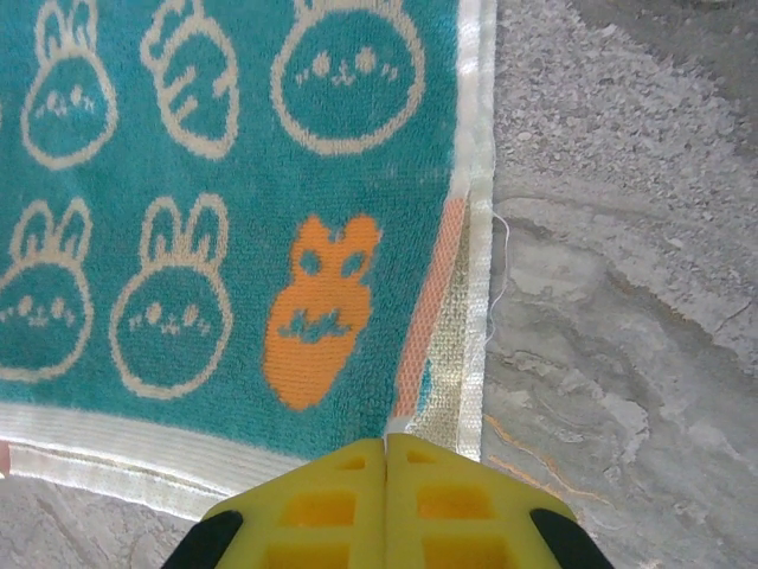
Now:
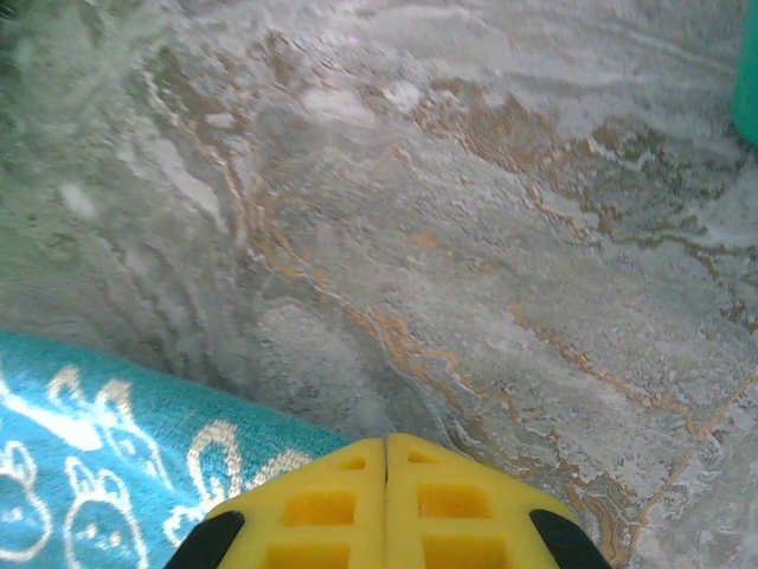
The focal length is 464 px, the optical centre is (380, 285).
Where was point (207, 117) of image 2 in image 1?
out of view
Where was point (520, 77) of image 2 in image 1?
out of view
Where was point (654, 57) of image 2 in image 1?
out of view
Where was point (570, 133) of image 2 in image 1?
out of view
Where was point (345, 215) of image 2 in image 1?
out of view
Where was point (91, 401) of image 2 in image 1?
out of view
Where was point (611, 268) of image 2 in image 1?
out of view
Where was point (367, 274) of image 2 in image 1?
out of view
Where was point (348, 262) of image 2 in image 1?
out of view
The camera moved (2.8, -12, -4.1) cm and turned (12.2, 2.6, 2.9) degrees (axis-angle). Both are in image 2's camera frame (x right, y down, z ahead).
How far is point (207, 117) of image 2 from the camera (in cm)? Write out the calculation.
Match in image 1: out of view, so can't triangulate
Estimated depth: about 23.2 cm
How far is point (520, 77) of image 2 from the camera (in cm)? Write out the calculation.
Match in image 1: out of view, so can't triangulate
Estimated depth: about 18.6 cm
